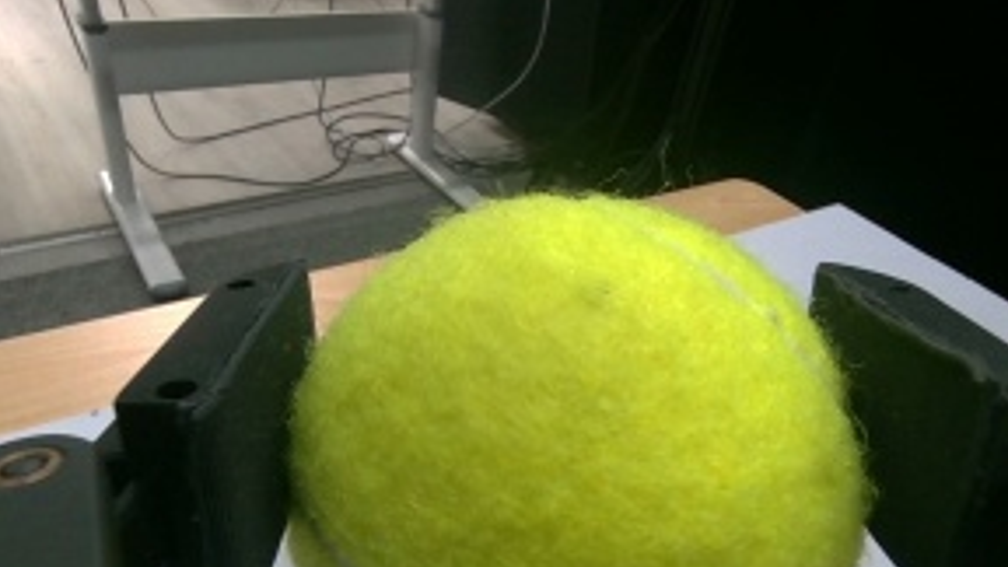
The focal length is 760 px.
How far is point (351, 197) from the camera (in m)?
2.007
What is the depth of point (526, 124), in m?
2.082
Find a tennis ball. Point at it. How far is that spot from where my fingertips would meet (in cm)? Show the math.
Where the fingertips would meet: pixel (543, 348), depth ≈ 10.8 cm
Tennis ball: pixel (575, 456), depth ≈ 7.6 cm
Forward = object depth − fingertip depth = 7.6 − 10.8 = -3.2 cm
Right of the fingertips ≈ 0.2 cm
Down from the fingertips ≈ 1.2 cm
Straight-line distance = √(forward² + right² + down²) = √((-3.2)² + 0.2² + 1.2²) = 3.4 cm
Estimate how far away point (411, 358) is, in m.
0.083
